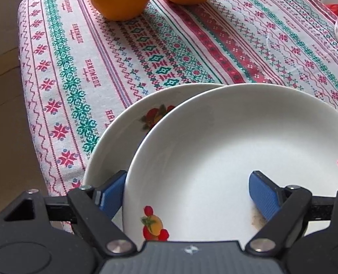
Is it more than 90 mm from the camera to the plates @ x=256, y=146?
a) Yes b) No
a
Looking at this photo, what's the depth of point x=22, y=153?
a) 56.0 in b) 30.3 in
b
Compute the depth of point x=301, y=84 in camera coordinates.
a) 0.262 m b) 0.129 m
a
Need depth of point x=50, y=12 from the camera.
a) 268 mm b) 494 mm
a
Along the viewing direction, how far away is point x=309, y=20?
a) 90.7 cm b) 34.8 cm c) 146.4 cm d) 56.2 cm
b
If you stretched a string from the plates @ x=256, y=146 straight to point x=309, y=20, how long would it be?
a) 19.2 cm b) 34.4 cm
b
